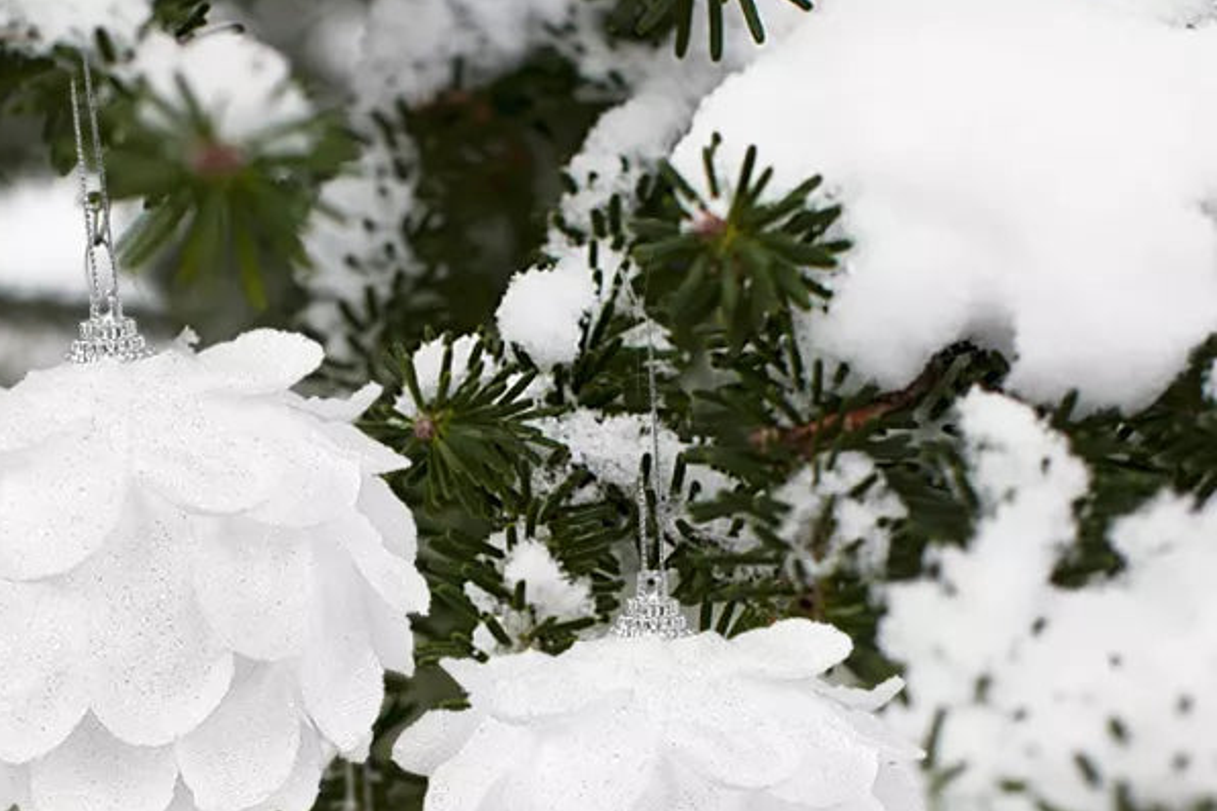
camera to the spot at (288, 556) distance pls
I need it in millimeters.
approximately 406mm

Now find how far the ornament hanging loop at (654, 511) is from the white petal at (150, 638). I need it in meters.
approximately 0.083m

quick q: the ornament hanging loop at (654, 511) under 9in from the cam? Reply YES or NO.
NO

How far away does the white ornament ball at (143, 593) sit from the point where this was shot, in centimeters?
approximately 40.1cm

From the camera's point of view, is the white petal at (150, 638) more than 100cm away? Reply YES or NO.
NO

